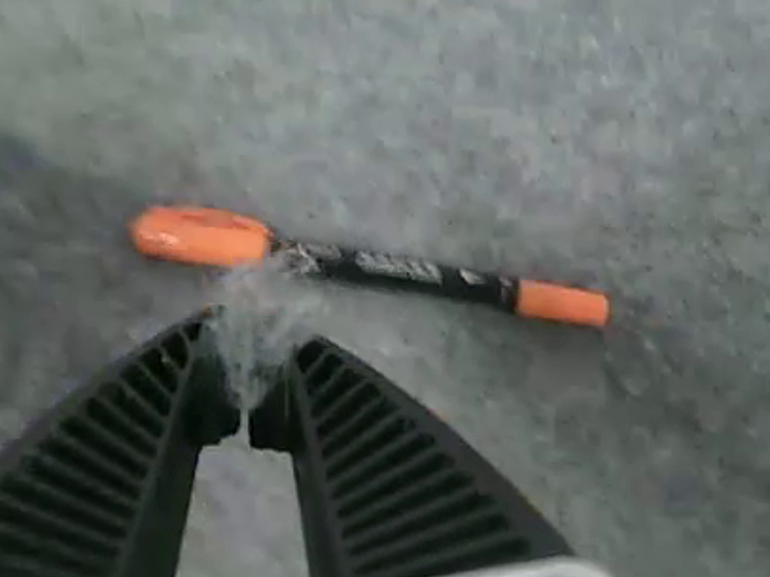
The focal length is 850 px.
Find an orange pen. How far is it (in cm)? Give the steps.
Position in the image: (176, 233)
Edges: (133, 224), (608, 301)
Apparent size = √((608 - 133)² + (301 - 224)²) = 481 px
Actual size ≈ 14.3 cm
Distance from the camera = focal length · actual size / apparent size = 850 · 14.3 / 481 = 25.3 cm
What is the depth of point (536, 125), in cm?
28.6
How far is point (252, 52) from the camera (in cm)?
30.0
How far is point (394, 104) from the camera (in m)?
0.291
